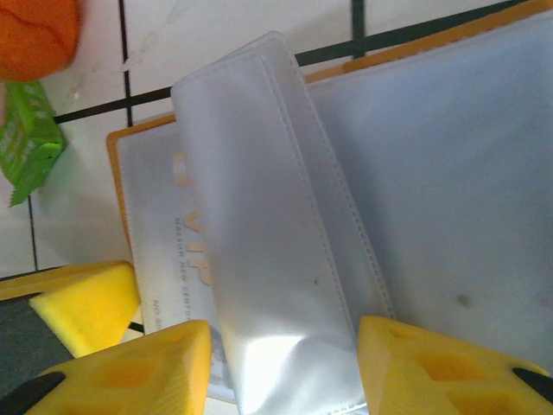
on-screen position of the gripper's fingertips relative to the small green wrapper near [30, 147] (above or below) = below
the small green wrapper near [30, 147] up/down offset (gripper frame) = up: 2.8 centimeters
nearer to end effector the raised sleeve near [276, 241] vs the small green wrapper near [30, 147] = the raised sleeve
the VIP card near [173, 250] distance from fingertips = 5.0 centimeters
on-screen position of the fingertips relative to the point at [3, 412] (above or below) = above
